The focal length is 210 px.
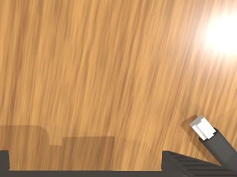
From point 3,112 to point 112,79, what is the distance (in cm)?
9.3

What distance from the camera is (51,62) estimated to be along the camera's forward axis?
160mm

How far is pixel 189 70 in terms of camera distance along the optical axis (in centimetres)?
16.8

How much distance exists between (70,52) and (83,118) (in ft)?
0.180

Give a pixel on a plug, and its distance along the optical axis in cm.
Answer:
[217,144], 16.7 cm

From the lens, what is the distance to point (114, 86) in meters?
0.166

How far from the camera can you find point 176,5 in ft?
0.522

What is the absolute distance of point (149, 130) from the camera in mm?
175

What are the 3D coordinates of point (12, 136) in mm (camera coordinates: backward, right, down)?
(-167, -89, 40)

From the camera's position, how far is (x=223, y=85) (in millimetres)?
172

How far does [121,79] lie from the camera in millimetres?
166

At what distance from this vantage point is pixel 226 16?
16.3cm

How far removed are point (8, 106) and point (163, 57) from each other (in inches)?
5.14

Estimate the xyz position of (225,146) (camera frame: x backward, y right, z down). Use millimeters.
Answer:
(-167, 81, 45)
